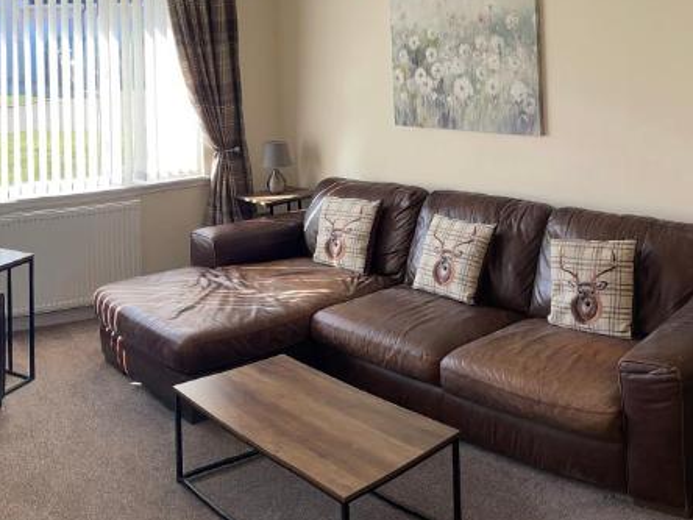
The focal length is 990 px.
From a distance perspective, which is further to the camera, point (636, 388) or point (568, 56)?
point (568, 56)

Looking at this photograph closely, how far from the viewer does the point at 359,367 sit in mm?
4255

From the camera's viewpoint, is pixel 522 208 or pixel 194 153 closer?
pixel 522 208

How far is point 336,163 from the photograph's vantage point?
6032 mm

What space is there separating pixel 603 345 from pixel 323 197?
7.12ft

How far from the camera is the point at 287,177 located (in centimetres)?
645

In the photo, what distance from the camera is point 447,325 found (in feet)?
13.6

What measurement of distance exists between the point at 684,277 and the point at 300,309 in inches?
65.1

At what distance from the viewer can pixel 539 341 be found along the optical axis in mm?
3881

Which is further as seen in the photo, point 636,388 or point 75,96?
point 75,96

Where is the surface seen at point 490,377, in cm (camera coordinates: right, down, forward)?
(54, 44, 365)

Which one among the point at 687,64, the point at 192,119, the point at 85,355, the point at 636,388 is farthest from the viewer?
the point at 192,119

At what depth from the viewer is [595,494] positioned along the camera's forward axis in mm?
3441

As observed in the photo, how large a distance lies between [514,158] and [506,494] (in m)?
1.97

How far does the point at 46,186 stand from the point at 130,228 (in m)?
0.52

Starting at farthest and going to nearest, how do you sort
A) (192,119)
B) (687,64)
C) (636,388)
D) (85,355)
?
(192,119) > (85,355) > (687,64) > (636,388)

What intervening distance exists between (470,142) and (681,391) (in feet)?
7.47

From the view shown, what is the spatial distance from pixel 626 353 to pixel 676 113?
1.27 meters

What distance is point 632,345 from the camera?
12.5ft

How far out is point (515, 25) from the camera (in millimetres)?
4726

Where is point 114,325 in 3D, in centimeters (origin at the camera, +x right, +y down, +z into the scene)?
(-107, 31, 460)

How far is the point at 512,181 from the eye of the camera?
4918mm

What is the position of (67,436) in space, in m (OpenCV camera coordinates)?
(-1.16, 0.74, 4.12)
